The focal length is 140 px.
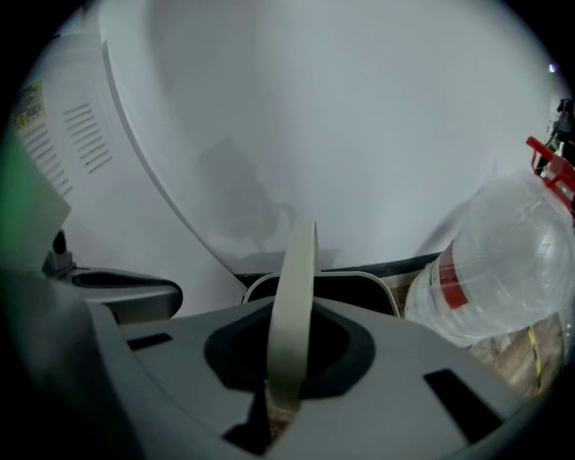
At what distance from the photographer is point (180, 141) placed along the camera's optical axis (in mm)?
153

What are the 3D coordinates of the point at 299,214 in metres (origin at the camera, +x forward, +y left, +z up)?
(0.253, -0.017, 0.028)

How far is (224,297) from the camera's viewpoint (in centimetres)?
38.1

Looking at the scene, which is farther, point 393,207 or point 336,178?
point 393,207

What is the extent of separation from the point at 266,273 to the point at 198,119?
42.7 centimetres

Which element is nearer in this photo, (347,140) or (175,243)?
(347,140)

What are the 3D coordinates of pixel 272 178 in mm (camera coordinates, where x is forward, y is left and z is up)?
(203, 28, 80)

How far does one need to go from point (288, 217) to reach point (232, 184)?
0.119 metres

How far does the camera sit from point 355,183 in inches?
7.91

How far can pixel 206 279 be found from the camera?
0.323 m

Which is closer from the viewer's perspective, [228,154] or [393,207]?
[228,154]

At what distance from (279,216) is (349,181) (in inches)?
5.50

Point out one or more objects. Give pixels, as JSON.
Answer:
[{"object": "handle", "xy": [296, 296]}]

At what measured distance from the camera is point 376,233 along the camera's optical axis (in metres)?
0.279

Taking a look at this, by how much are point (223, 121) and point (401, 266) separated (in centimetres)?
57.9

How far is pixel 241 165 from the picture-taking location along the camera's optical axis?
0.189 m

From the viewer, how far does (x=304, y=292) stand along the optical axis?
8.1 centimetres

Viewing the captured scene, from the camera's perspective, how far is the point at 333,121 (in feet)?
0.461
